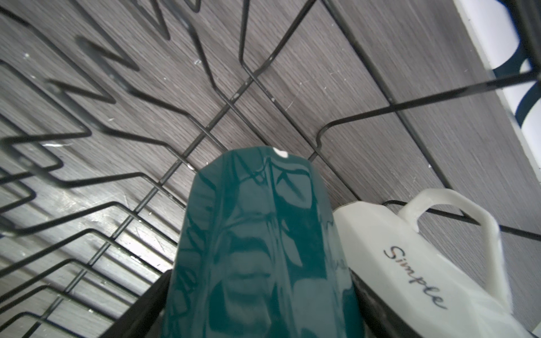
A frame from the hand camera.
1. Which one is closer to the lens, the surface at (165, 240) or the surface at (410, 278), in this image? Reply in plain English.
The surface at (410, 278) is the nearer one.
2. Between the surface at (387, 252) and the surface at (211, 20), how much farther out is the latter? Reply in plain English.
3.0cm more distance.
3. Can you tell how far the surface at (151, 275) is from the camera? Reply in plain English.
It's about 17.3cm away.
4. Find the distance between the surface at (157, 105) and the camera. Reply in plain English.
Depth: 14.7cm.
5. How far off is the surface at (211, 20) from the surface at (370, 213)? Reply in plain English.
Looks like 18.4cm.
